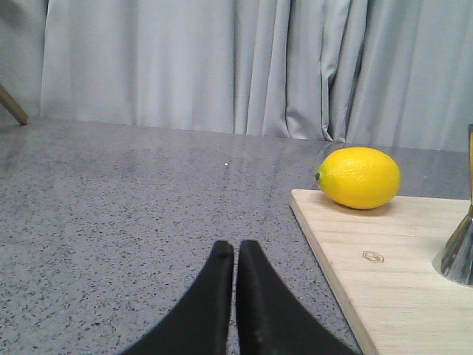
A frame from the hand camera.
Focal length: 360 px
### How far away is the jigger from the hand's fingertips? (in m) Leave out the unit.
0.237

